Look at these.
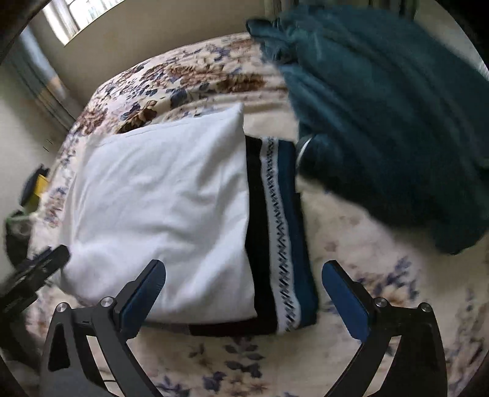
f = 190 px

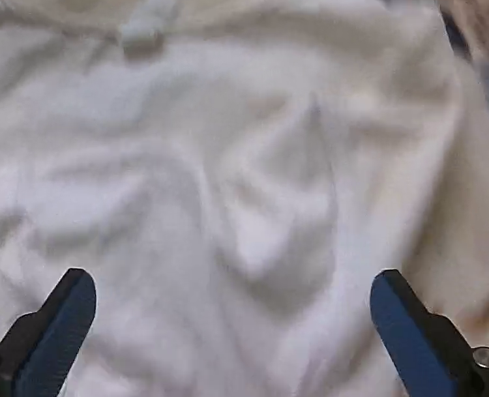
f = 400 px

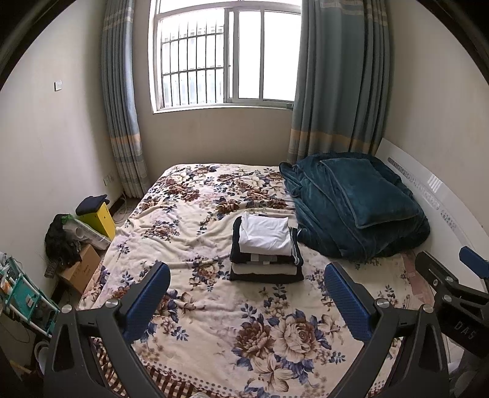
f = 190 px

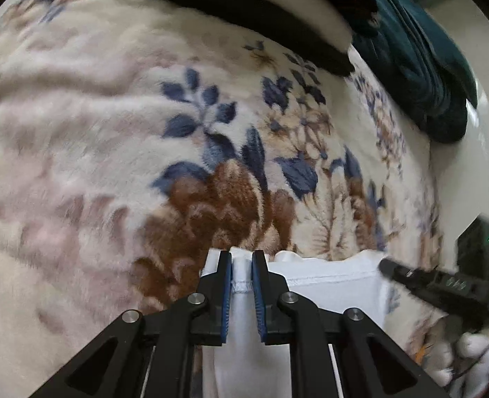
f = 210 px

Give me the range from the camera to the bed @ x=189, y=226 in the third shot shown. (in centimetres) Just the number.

95.5

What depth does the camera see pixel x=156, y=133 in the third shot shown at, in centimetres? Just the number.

160.5

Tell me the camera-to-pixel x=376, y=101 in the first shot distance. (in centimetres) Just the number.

16.4

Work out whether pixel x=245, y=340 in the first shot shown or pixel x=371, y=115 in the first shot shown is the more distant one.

pixel x=245, y=340 in the first shot shown

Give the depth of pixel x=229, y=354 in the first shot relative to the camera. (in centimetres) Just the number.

22.1

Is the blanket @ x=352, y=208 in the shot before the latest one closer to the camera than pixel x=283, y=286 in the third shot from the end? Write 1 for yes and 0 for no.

0

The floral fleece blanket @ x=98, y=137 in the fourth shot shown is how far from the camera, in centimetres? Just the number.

10.1

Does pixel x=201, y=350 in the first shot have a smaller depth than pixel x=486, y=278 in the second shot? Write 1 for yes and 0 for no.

0

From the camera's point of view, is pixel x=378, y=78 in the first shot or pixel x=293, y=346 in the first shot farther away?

pixel x=293, y=346 in the first shot

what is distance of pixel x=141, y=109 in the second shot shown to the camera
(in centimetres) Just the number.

20.9

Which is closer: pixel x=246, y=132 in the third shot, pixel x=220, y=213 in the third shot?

pixel x=220, y=213 in the third shot

